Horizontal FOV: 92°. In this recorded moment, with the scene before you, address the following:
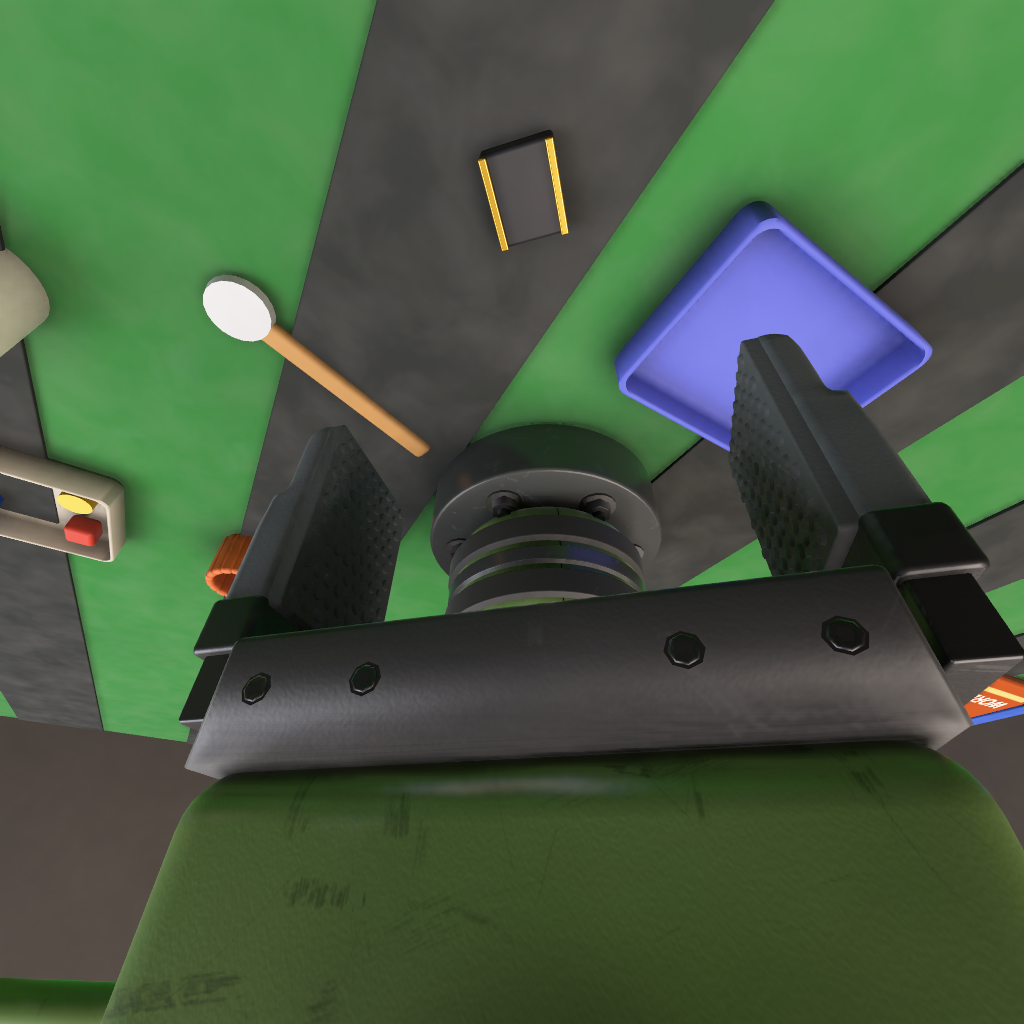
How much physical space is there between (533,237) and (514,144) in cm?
3.8

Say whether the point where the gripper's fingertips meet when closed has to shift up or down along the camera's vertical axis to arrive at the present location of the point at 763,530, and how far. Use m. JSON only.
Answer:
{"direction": "down", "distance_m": 0.022}

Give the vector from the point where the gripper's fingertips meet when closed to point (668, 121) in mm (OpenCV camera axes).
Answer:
(60, -151, 83)

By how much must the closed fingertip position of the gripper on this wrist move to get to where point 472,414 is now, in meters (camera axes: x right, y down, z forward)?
(-0.035, -0.049, 0.207)

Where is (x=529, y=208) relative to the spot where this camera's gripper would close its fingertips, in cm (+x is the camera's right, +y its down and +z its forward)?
(0.0, -12.5, 10.1)

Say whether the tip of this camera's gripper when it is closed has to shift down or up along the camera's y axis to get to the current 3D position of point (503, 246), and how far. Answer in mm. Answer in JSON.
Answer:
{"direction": "up", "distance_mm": 112}

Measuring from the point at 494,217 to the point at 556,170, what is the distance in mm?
34

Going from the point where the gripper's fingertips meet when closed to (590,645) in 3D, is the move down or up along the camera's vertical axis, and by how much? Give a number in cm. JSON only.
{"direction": "down", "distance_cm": 3.6}

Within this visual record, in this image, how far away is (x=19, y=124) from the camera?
221 mm

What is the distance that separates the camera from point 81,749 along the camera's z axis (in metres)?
1.353

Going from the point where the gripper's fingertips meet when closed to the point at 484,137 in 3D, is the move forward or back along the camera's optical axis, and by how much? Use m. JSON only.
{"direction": "forward", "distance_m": 0.088}

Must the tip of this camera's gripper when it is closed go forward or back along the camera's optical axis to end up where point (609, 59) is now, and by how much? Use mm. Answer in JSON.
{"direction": "forward", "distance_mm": 68}

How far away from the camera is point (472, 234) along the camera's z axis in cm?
24.9

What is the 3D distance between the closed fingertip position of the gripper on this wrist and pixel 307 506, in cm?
6.0

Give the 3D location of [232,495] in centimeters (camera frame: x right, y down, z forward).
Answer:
(-23.4, -1.4, 41.2)

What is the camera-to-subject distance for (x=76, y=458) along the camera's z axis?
381 millimetres

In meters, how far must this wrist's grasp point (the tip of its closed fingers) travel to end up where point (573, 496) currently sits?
0.207

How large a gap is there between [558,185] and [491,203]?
31mm

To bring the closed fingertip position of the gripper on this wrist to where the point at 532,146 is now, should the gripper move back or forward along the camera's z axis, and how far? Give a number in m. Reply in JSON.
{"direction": "forward", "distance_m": 0.083}

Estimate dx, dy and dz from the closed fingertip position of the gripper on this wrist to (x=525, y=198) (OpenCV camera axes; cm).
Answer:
(-0.2, -12.7, 9.8)
